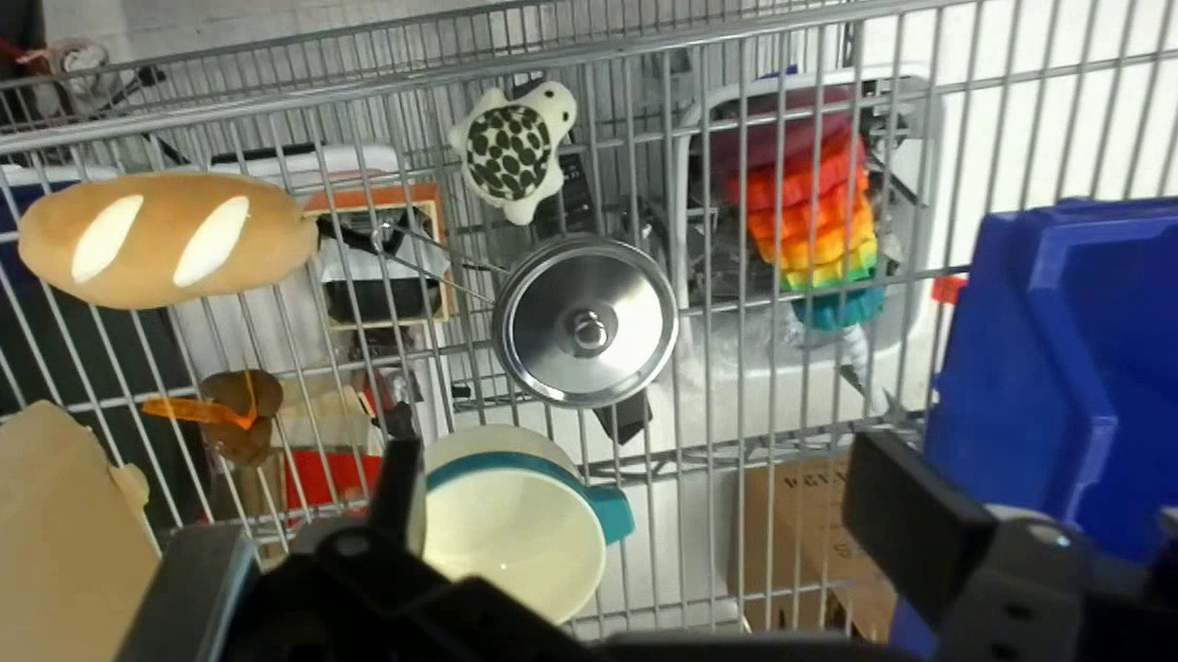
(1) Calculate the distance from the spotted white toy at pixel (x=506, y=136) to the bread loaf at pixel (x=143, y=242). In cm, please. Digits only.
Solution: 17.5
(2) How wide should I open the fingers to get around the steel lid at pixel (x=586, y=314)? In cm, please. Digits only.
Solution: 9.5
